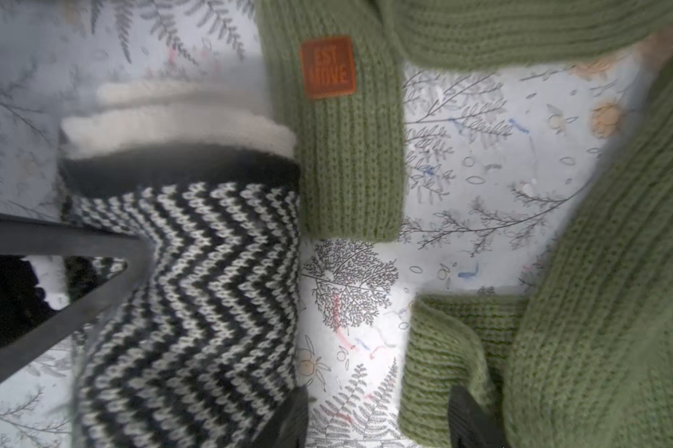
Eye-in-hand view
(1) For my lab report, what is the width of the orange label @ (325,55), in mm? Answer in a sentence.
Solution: Side to side, the width of the orange label @ (325,55) is about 31 mm.
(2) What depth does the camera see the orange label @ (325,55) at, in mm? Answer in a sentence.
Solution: The orange label @ (325,55) has a depth from the camera of 165 mm.
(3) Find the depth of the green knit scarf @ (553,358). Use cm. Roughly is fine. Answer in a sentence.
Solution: Along the camera's viewing axis, the green knit scarf @ (553,358) is 15 cm out.
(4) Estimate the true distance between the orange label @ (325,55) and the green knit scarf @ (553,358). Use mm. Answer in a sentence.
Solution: Measured in 3D, the distance from the orange label @ (325,55) to the green knit scarf @ (553,358) is 206 mm.
